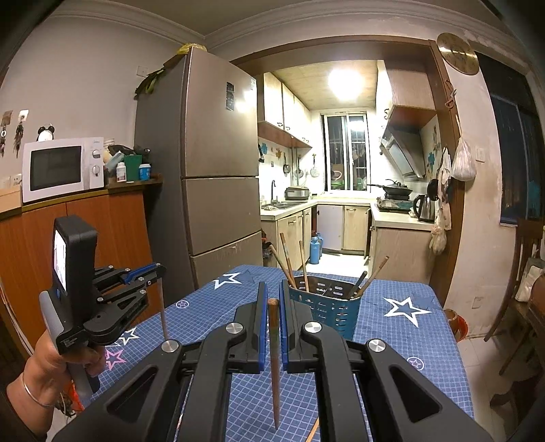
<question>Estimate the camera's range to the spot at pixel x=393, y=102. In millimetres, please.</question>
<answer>1148 mm.</answer>
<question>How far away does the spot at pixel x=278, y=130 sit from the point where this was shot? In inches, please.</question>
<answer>85.4 in.</answer>
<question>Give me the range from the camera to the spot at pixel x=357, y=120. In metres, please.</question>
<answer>2.961 m.</answer>
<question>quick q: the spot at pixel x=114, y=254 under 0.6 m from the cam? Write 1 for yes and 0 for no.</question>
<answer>0</answer>
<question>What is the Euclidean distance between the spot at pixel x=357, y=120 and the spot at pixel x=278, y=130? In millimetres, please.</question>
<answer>1739 mm.</answer>
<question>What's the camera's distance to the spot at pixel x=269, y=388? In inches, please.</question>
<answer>11.6 in.</answer>
